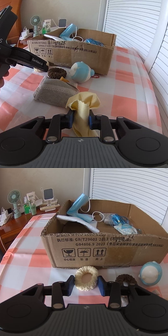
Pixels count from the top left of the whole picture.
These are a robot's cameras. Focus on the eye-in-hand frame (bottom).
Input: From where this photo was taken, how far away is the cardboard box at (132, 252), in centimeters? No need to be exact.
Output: 15 cm.
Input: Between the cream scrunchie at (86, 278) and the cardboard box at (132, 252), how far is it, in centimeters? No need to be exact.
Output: 9 cm.
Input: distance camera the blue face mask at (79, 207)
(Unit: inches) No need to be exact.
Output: 12 in.
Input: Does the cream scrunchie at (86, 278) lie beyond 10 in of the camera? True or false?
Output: False.
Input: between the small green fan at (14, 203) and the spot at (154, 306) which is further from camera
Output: The small green fan at (14, 203).
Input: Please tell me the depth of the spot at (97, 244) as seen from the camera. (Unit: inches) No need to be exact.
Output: 5 in.
